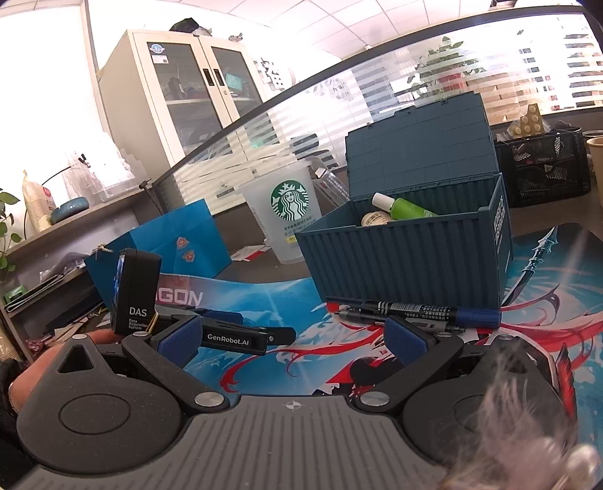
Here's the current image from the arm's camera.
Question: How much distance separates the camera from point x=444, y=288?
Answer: 20.9cm or so.

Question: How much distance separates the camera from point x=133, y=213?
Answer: 118.5cm or so.

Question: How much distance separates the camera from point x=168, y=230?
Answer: 58.7cm or so.

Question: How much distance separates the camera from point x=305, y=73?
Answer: 281.3cm or so.

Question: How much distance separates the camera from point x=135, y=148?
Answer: 102.5cm or so.

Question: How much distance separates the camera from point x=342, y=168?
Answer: 59.9cm or so.

